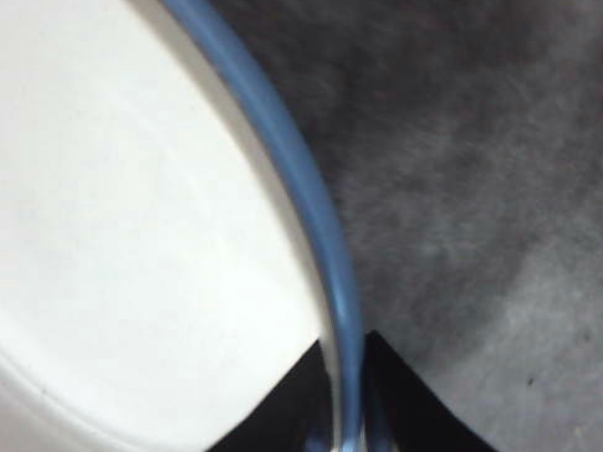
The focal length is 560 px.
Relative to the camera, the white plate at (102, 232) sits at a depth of 173 mm.
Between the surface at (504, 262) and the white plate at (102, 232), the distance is 116 mm.
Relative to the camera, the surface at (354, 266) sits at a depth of 168 mm.
